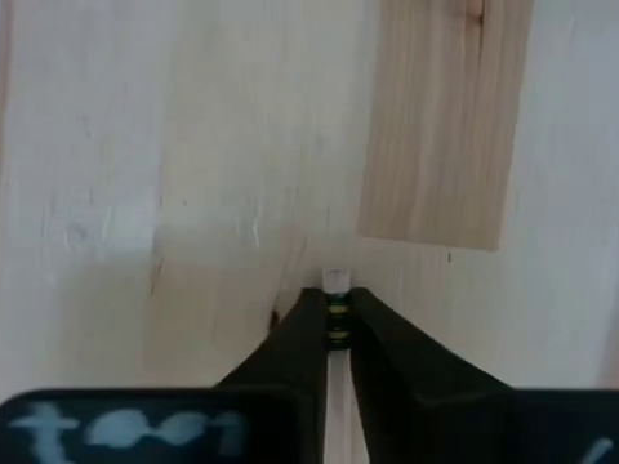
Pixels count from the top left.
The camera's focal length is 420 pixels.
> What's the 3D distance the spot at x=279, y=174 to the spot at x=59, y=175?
About 1.7 inches.
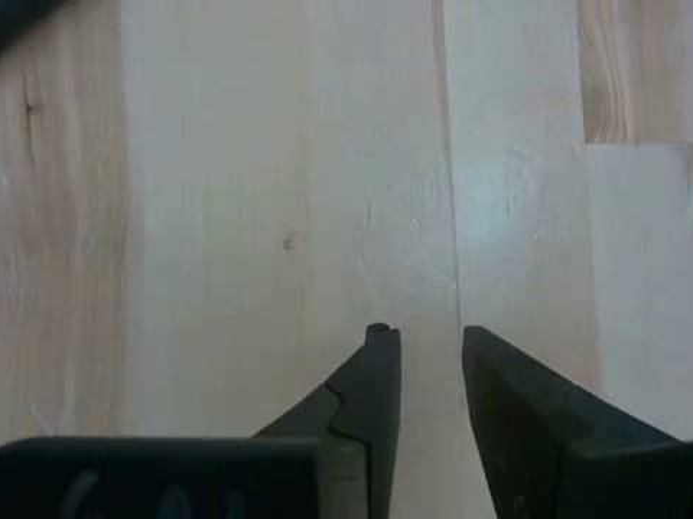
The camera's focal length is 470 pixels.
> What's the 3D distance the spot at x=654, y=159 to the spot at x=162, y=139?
About 5.9 inches.
